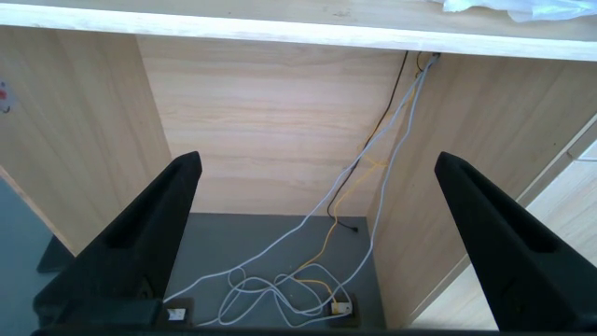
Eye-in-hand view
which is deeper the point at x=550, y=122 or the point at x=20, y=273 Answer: the point at x=20, y=273
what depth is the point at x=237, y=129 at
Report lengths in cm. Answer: 99.5 cm
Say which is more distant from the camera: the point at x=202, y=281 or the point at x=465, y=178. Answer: the point at x=202, y=281
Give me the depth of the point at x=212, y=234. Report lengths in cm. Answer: 123.4 cm
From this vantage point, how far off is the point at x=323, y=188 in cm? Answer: 119.6 cm
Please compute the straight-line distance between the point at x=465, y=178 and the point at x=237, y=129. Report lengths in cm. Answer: 93.3 cm
